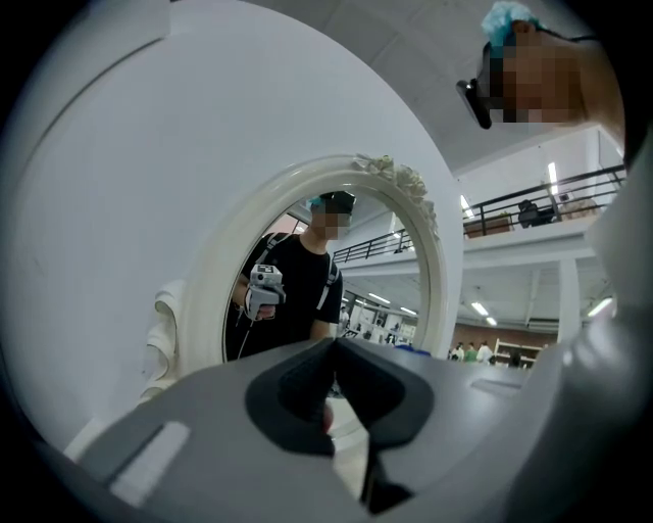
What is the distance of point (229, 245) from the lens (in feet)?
0.547

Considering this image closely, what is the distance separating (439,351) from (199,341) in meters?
0.626

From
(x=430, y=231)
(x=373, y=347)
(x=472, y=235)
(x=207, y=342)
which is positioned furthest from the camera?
(x=472, y=235)

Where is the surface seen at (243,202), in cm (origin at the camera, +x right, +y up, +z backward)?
(-11.2, 7.6, -17.8)

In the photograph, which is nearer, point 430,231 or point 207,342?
point 207,342

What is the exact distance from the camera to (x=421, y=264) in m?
0.384

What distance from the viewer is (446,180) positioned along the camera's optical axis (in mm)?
597

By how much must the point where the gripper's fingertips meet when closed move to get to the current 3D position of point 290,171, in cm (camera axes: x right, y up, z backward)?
(-6.6, 18.7, -9.6)

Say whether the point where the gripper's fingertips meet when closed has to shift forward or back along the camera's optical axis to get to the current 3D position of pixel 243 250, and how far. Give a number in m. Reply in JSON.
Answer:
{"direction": "forward", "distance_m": 0.070}

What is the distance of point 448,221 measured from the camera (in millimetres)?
527

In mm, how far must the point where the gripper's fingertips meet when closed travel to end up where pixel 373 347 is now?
29

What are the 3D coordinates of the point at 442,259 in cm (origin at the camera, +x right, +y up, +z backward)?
(30.0, 0.4, -35.9)

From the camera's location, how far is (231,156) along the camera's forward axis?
20.5 centimetres

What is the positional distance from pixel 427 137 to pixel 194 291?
1037 millimetres

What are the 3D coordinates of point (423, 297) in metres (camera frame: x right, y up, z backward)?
(0.256, -0.098, -0.376)

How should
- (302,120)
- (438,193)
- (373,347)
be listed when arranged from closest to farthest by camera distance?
(373,347) < (302,120) < (438,193)

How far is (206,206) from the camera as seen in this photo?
0.186 meters

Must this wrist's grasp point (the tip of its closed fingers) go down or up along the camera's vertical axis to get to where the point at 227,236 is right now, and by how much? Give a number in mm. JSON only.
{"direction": "up", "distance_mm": 84}

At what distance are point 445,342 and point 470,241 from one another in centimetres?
234.2

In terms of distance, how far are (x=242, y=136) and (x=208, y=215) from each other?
6.50 inches

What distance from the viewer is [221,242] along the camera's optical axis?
163 mm

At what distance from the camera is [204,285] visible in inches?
5.97

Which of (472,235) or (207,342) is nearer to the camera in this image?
(207,342)

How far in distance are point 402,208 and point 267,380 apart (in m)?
0.402

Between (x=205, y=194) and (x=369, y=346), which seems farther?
(x=205, y=194)

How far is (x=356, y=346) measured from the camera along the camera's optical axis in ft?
0.304

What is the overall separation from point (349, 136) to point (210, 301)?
1.465ft
